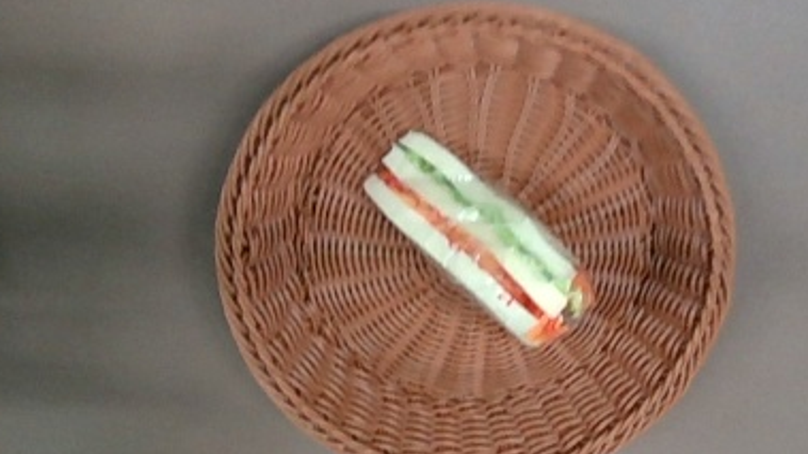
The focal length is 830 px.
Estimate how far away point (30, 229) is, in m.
0.520
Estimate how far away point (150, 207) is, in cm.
51.5
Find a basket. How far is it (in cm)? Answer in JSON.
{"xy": [382, 359], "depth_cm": 53.1}
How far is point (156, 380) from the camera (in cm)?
55.1
